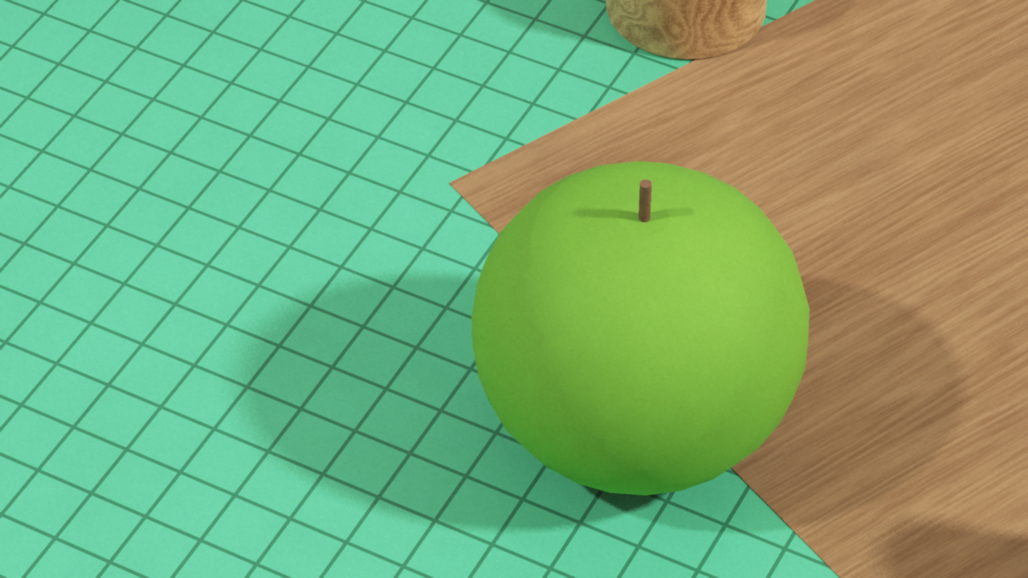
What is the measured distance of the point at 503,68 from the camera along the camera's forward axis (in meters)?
0.733

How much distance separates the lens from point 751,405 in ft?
1.979

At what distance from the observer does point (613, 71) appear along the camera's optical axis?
73.2 centimetres

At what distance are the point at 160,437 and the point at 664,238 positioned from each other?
0.130 metres

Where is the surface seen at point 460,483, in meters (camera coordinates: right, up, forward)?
(-0.012, -0.043, 0.641)

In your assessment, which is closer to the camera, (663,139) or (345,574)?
(345,574)

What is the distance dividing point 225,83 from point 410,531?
0.500 ft

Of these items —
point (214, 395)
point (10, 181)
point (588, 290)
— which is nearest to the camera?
point (588, 290)

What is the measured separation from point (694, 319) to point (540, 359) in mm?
33

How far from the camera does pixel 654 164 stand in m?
0.621

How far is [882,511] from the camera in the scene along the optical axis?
63.4 centimetres

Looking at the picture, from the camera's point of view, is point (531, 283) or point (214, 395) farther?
point (214, 395)

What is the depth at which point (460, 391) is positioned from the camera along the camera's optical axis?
25.96 inches

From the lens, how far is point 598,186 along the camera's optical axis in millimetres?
611

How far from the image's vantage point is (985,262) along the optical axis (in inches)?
27.00

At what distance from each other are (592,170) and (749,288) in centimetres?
4.6

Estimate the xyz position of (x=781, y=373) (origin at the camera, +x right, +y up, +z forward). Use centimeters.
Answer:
(5.6, -1.8, 60.7)

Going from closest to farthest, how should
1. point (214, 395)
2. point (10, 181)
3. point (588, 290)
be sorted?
point (588, 290) < point (214, 395) < point (10, 181)

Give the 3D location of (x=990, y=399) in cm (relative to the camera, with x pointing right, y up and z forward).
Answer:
(10.8, -2.5, 65.7)

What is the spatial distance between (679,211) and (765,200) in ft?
0.327

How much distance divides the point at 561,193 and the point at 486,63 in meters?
0.126

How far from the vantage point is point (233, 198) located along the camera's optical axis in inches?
27.64
